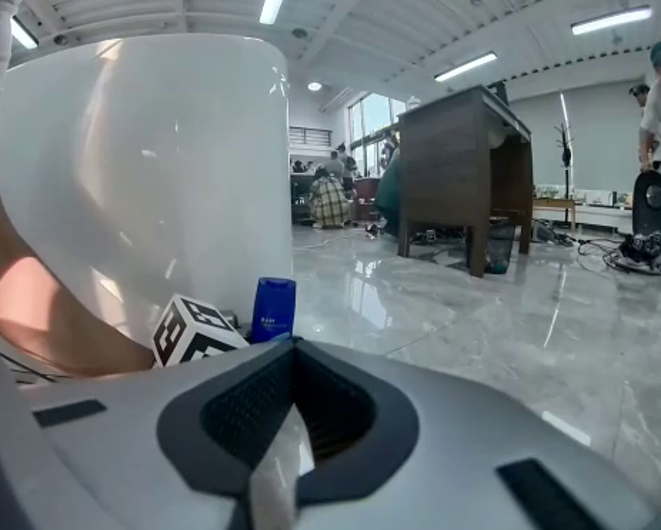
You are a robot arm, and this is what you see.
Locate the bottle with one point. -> (273,309)
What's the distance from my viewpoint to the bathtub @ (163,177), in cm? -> 24.8 cm
